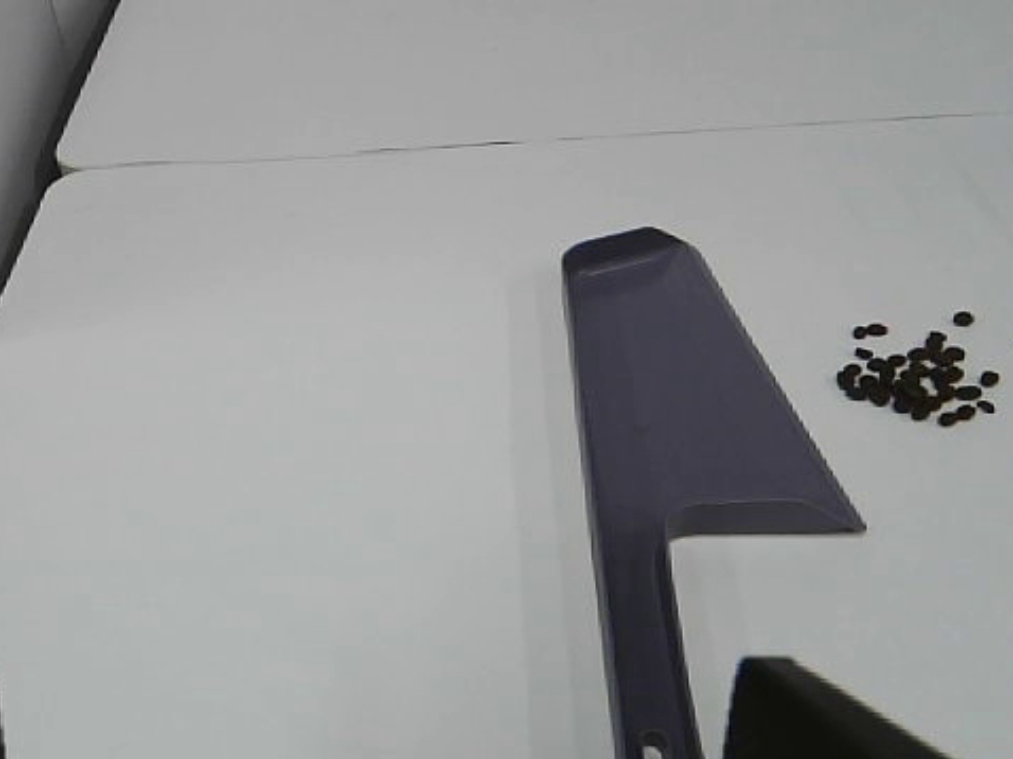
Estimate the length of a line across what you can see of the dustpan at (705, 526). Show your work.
Real size ~ 11.2 cm
Edge pixels: (593, 540), (852, 508)
Size in the image = sqrt((852 - 593)**2 + (540 - 508)**2) = 261 px
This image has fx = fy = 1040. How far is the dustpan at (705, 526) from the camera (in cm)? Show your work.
Depth = focal length * real size / size in the image = 1040 * 11.2 / 261 = 44.6 cm
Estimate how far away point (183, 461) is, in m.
0.49
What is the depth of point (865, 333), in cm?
52.2
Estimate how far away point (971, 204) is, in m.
0.59
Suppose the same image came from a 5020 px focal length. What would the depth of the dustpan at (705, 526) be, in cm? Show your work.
Depth = focal length * real size / size in the image = 5020 * 11.2 / 261 = 215.4 cm
